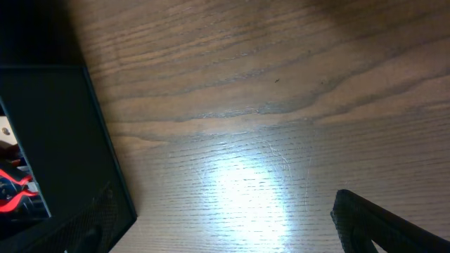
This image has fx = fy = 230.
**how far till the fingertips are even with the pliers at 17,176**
Still 12.4 cm.

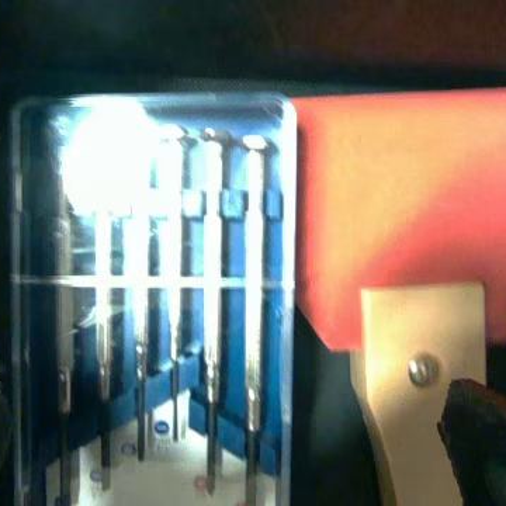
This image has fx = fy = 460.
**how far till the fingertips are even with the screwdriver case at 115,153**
Still 5.9 cm.

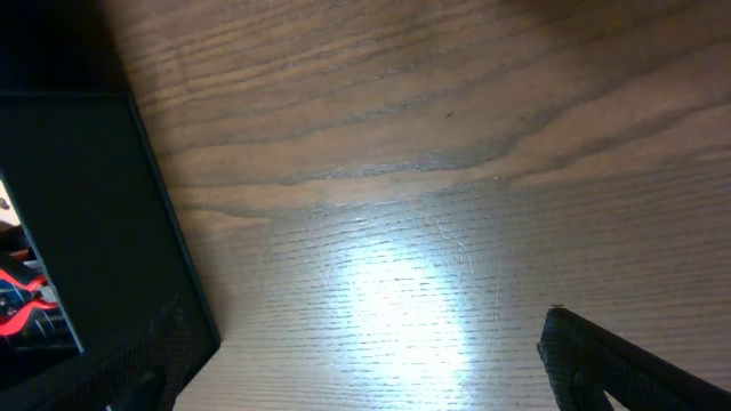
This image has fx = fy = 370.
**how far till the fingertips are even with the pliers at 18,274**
Still 12.5 cm.

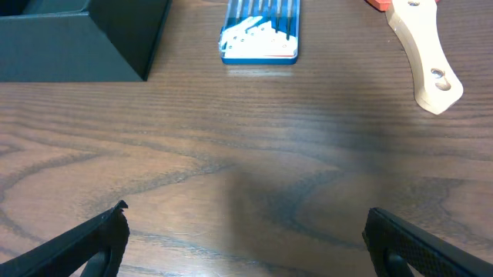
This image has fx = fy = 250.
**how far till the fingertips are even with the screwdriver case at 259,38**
Still 18.0 cm.

